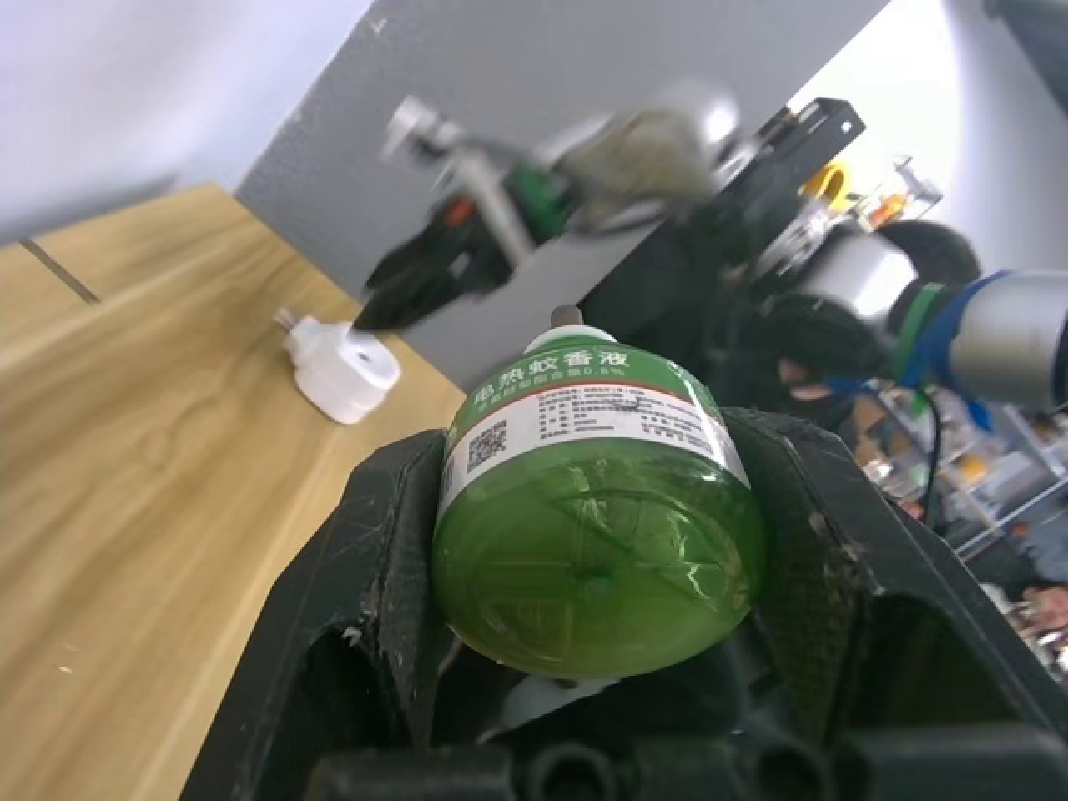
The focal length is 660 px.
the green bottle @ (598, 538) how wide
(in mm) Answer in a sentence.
To fit around the green bottle @ (598, 538), the fingers should spread 38 millimetres.
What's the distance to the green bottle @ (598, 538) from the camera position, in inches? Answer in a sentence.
The depth of the green bottle @ (598, 538) is 2.8 inches.
